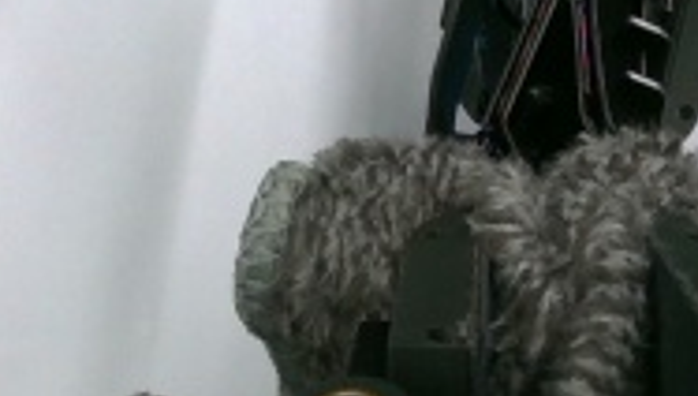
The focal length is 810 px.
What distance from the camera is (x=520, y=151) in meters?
0.160

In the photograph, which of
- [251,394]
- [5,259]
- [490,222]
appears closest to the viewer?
[490,222]

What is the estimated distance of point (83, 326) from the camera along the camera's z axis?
0.837 ft

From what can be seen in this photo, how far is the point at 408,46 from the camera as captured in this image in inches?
11.07

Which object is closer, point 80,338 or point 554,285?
point 554,285

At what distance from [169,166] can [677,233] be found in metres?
0.205

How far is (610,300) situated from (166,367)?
0.182m

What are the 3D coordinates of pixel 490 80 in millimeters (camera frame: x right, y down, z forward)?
(29, -23, 161)

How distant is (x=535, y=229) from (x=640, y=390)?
0.023 metres

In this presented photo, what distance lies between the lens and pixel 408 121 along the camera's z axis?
0.885 feet

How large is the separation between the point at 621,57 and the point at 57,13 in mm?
217

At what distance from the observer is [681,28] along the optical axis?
152 mm

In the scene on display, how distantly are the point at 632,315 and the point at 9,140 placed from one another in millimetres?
244

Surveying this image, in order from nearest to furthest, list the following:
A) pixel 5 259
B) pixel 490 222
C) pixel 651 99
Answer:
pixel 490 222
pixel 651 99
pixel 5 259

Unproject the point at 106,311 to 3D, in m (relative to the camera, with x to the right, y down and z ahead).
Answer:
(-0.071, 0.034, 0.256)

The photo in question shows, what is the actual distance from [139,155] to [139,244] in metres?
0.031

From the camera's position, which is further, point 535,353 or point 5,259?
point 5,259

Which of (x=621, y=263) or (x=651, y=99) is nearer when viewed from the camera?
(x=621, y=263)

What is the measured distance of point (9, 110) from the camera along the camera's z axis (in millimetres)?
290

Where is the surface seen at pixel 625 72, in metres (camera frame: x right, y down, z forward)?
(0.054, -0.025, 0.154)

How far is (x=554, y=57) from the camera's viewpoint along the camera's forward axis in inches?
6.09

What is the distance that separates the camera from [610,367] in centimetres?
8.5

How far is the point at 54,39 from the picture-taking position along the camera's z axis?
0.983ft
